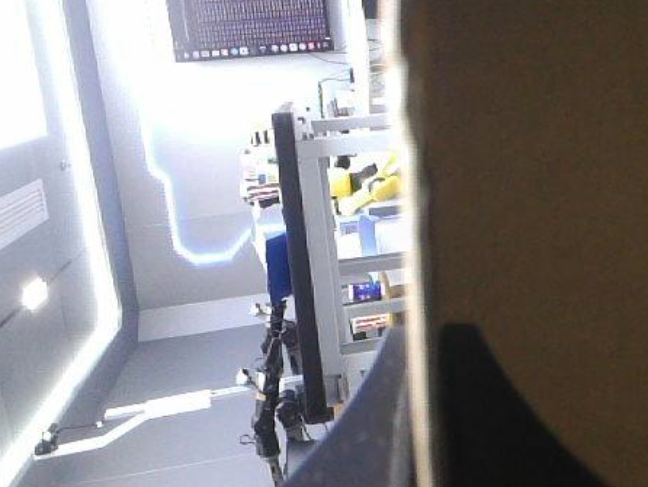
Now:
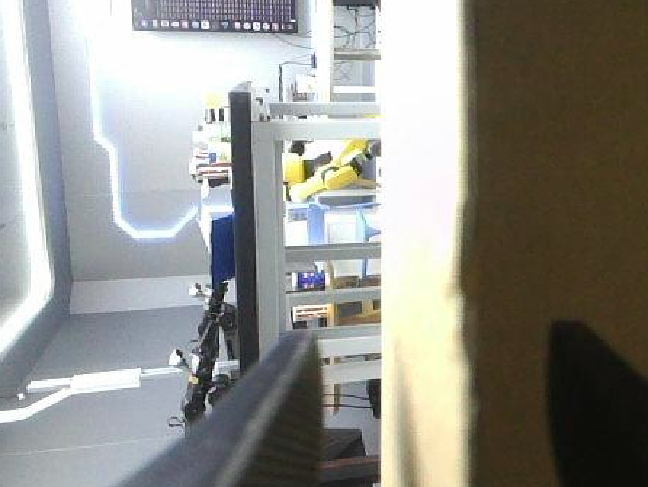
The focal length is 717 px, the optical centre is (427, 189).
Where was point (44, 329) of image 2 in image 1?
[115, 358]
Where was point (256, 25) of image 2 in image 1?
[292, 46]
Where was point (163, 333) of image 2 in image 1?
[229, 354]
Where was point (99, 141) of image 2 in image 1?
[153, 173]
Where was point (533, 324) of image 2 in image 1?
moved
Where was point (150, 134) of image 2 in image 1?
[200, 161]
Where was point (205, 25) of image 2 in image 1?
[244, 51]
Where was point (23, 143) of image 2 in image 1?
[82, 180]
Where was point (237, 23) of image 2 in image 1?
[274, 47]
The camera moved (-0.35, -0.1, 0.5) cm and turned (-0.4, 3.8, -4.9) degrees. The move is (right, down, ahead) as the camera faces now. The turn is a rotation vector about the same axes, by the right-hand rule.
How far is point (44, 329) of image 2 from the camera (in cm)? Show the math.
In image 1: (115, 358)
Lens distortion: small
Without the rotation = (115, 358) rotated by (0.4, -3.8, 4.9) degrees = (44, 328)
Parallax in y = 328 - 329 = -1 px, too small to triangulate
Depth ≈ 442.1 cm
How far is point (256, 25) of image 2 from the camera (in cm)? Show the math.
In image 1: (292, 46)
Lens distortion: small
Without the rotation = (292, 46) rotated by (0.4, -3.8, 4.9) degrees = (255, 25)
Parallax in x = 255 - 256 = -1 px, too small to triangulate
Depth ≈ 448.4 cm
